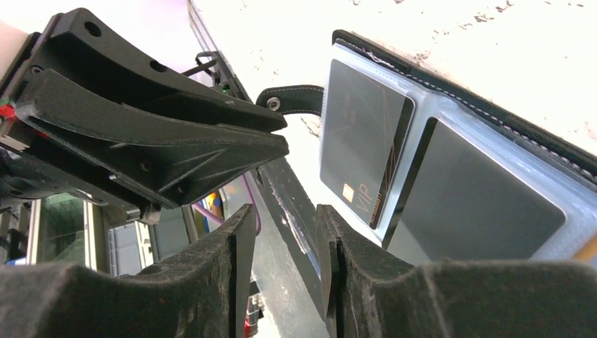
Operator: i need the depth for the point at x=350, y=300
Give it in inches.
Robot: 2.5 in
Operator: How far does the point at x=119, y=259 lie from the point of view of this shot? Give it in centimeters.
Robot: 196.7 cm
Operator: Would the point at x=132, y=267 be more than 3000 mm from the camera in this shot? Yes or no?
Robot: No
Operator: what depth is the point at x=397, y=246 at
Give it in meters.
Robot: 0.153 m
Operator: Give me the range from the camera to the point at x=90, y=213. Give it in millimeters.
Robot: 2136 mm
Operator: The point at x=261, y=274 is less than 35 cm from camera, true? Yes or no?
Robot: No
